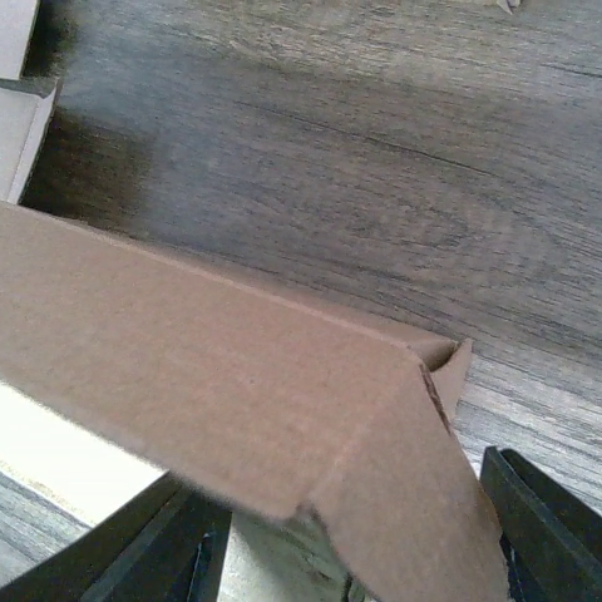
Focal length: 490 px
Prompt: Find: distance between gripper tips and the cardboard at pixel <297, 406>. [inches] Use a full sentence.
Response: Right now, the cardboard at pixel <297, 406> is 1.2 in from the gripper tips.

